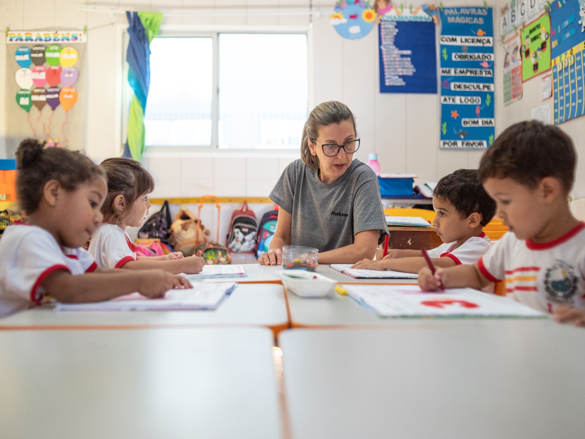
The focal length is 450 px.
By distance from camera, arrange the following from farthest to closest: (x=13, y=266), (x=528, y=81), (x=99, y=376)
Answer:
(x=528, y=81) → (x=13, y=266) → (x=99, y=376)

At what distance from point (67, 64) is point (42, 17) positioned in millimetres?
445

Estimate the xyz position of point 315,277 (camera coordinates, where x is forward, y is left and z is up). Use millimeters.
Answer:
(904, -46, -115)

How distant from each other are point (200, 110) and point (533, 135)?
3.38m

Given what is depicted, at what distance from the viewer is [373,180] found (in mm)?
1799

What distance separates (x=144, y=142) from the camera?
12.3 ft

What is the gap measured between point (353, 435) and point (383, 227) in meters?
1.38

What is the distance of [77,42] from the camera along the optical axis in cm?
373

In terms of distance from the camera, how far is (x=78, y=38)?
3736 mm

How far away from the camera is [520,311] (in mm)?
693

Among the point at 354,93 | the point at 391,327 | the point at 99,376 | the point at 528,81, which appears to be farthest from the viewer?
the point at 354,93

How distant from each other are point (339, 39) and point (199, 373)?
3680mm

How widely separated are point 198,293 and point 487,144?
11.2ft

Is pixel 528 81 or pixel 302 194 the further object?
pixel 528 81

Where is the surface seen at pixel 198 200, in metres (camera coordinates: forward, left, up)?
(3.71, 0.77, 0.16)

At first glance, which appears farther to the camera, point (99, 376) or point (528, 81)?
point (528, 81)

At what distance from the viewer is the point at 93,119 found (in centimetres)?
373

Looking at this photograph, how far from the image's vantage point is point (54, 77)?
3.71 metres

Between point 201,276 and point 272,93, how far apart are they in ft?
9.54

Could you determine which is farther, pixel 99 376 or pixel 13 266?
pixel 13 266

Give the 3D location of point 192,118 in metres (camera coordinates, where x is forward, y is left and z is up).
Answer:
(3.86, 0.85, 0.86)

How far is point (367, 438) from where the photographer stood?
34 cm

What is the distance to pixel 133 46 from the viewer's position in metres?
3.64
